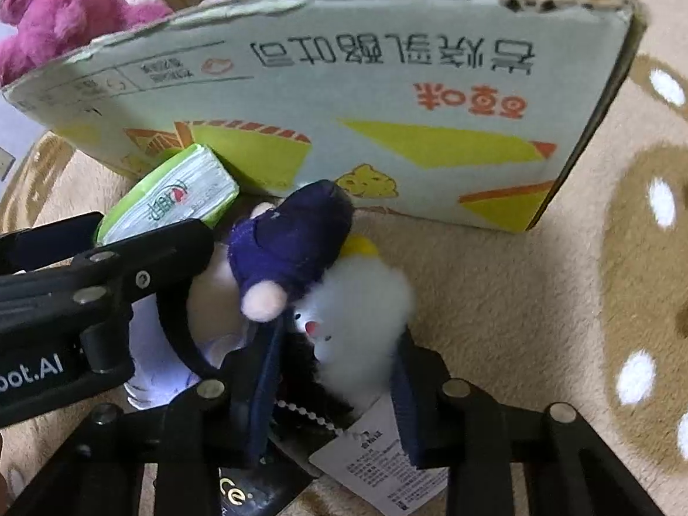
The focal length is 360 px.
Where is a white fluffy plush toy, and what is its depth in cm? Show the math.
Pixel: (355, 316)
Edge pixels: (316, 377), (402, 273)
Apparent size = sqrt((402 - 316)^2 + (377 - 273)^2) = 135 px
True size ≈ 4.2 cm
Depth = focal length * true size / apparent size = 360 * 4.2 / 135 = 11.2 cm
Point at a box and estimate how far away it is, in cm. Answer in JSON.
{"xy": [452, 102], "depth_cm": 7.3}
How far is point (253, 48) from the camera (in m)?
0.070
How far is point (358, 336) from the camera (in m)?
0.102
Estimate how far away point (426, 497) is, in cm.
10.0
